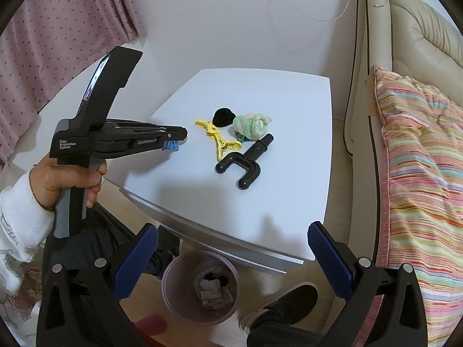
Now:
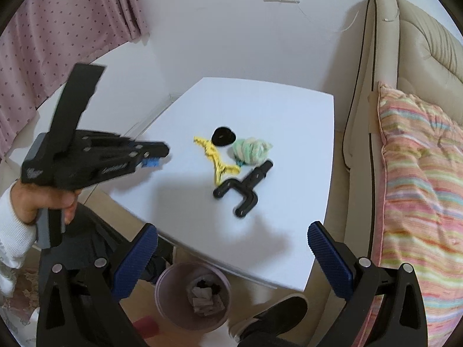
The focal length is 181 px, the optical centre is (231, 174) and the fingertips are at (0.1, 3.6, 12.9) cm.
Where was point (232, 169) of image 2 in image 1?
[233, 145]
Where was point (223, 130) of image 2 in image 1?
[223, 111]
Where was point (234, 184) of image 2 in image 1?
[236, 158]
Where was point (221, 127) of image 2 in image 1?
[221, 108]
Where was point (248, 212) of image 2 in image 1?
[251, 183]
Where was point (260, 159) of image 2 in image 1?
[261, 132]
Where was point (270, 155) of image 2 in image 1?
[269, 130]
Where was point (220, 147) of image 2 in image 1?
[221, 127]
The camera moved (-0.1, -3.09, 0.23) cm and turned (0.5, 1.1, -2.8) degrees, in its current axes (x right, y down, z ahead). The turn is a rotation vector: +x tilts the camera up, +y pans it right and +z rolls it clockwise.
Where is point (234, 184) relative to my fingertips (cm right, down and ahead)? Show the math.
Match in image 1: (236, 158)
Lens distortion: small
Corrected for the turn = (236, 158) rotated by (-0.5, -1.1, 2.8) degrees = (233, 160)
Parallax in y = 160 - 184 = -24 px
Pixels from centre = 160 - 174 = -14 px
Depth = (focal length * move down - pixels from centre * move ahead) / parallax = (181 * (-3.09) - (-14) * 0.23) / (-24) = (-559.29 - (-3.22)) / (-24) = -556.07 / (-24) = 23.2 cm
Right of the camera = (x - centre x) * depth / focal length = (234 - 231) * 23.2 / 181 = 0.4 cm
Down from the camera = (y - centre y) * depth / focal length = (184 - 174) * 23.2 / 181 = 1.3 cm
From the fingertips = (right, down, depth) - fingertips = (0.4, 1.3, 23.2) - (0.1, 3.6, 12.9) = (0.3, -2.3, 10.3) cm
Between the fingers? no
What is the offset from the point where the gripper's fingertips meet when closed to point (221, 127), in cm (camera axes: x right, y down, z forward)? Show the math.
Match in image 1: (221, 108)
Lens distortion: too large to triangulate
Estimated depth: about 27.9 cm
Right of the camera: about -1.6 cm
Down from the camera: about -7.4 cm
From the fingertips = (right, down, depth) - fingertips = (-1.6, -7.4, 27.9) - (0.1, 3.6, 12.9) = (-1.7, -11.0, 15.0) cm
Between the fingers? no
